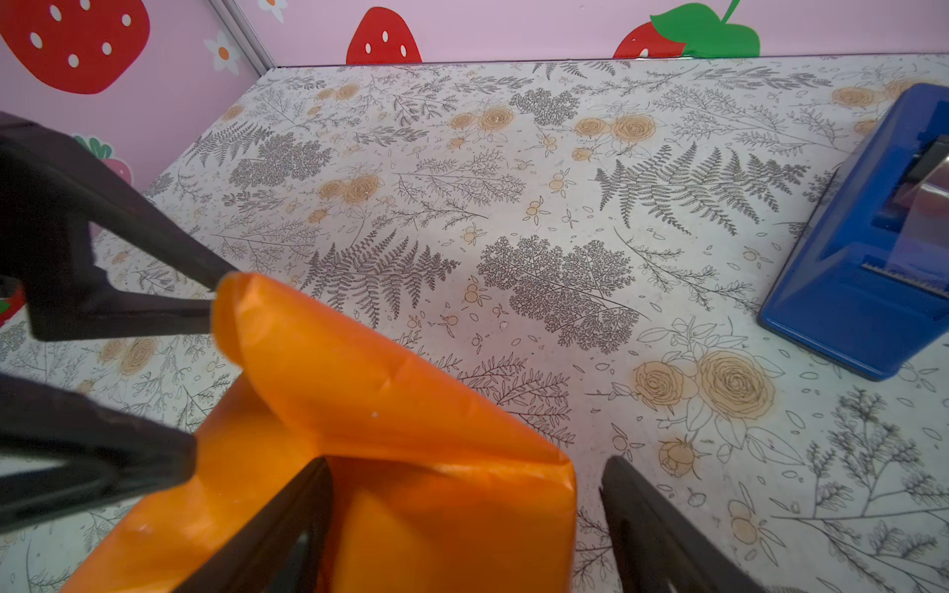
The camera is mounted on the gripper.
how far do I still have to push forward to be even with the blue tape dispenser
around 8.0 centimetres
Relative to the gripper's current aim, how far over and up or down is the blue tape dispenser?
19.4 centimetres right, 0.9 centimetres up
